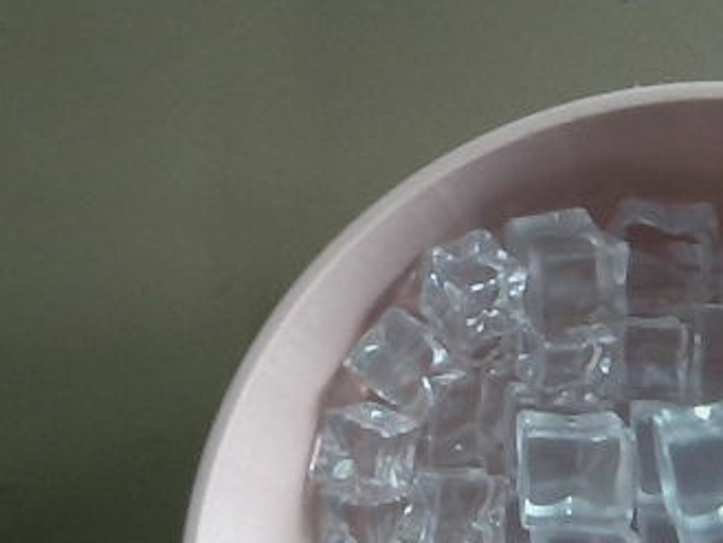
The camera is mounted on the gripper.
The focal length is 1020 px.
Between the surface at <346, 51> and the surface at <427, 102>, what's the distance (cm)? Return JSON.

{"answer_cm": 2.8}

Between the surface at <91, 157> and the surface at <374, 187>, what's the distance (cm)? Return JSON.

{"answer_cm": 8.3}

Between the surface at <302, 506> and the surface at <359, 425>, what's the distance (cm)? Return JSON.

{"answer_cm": 2.4}

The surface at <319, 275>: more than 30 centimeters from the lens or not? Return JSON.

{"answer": false}

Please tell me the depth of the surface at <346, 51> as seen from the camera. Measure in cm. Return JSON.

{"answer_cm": 29.4}

